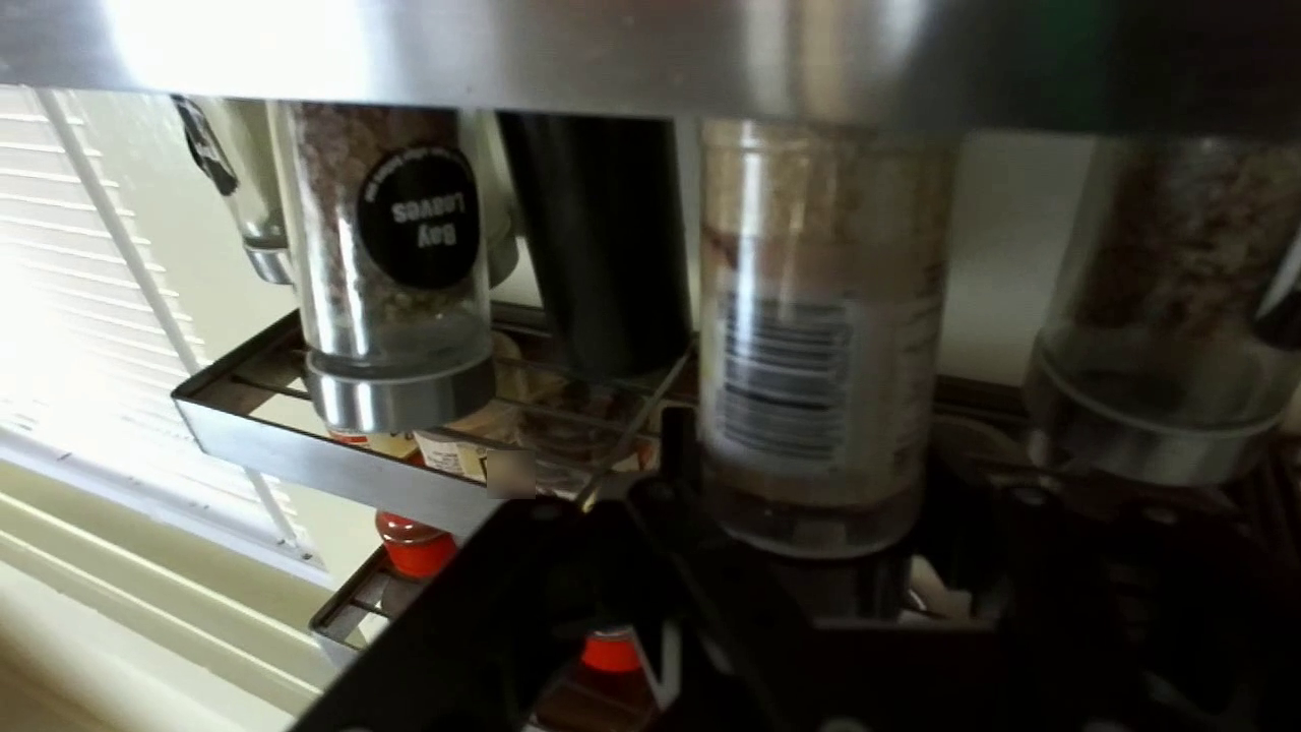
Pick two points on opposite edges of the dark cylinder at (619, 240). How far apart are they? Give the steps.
Real span ≈ 3.7 cm
Edge pixels: (528, 251), (683, 234)
Span in pixels = √((683 - 528)² + (251 - 234)²) = 156 px
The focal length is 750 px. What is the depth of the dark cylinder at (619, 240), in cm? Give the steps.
Depth = focal length · real span / span in pixels = 750 · 3.7 / 156 = 17.8 cm
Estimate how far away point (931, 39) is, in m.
0.092
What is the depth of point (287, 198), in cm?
15.7
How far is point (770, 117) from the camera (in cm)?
10.6
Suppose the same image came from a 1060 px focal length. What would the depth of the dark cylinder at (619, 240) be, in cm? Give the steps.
Depth = focal length · real span / span in pixels = 1060 · 3.7 / 156 = 25.1 cm
